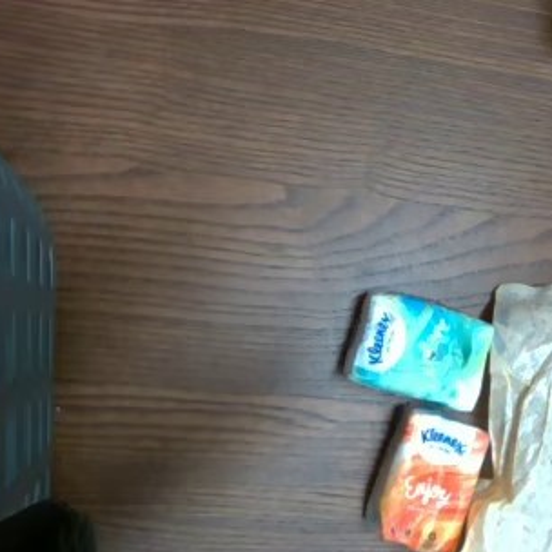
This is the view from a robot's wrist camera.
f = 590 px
Query: Would a gripper entering from the left border of the photo reach the orange tissue pack seen at <423, 489> sooner than one entering from the right border?
A: yes B: no
Result: B
Query: If the robot grabbed at the view's centre and missed the orange tissue pack seen at <423, 489>, on which side of the orange tissue pack seen at <423, 489> did that attempt land, right or left?
A: right B: left
Result: B
Query: Bucketing x into two bins where bin 0 is the right half, which does the teal tissue pack seen at <420, 347> fall in, column 1 or column 0?
A: column 1 B: column 0
Result: B
